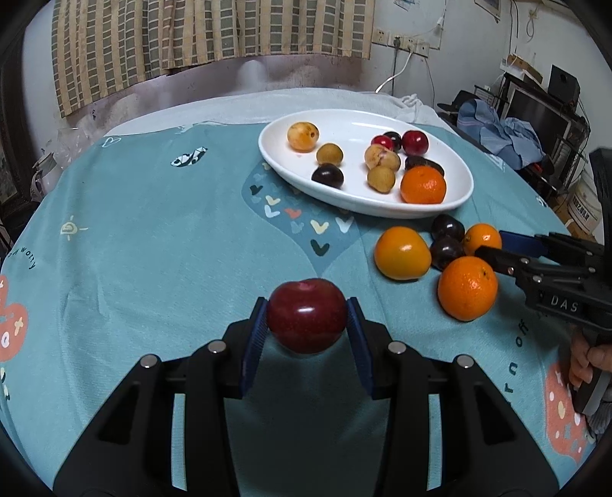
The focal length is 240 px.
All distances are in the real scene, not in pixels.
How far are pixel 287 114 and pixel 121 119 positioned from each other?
0.951 m

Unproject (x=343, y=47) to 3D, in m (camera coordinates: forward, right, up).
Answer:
(0.695, 0.150, 0.792)

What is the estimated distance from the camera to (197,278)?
0.152 m

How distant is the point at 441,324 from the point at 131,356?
207 mm

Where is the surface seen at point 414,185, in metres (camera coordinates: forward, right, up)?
(0.190, 0.097, 0.051)

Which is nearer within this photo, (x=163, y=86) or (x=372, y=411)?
(x=372, y=411)

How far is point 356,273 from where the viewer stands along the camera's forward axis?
0.163 meters

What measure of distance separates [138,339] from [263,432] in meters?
0.097

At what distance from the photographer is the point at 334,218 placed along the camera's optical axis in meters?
0.197

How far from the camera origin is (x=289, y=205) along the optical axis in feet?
0.669

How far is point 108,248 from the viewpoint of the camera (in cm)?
16.2

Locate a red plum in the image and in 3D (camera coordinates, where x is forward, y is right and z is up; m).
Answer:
(306, 315), at (0.101, 0.000, -0.032)

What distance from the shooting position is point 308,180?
0.577 ft

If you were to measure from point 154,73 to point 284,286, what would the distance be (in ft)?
3.184

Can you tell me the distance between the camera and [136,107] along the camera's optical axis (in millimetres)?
727

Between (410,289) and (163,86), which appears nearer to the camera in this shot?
(410,289)

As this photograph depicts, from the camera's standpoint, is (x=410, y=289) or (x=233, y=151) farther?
(x=233, y=151)

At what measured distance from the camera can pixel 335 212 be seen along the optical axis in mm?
200
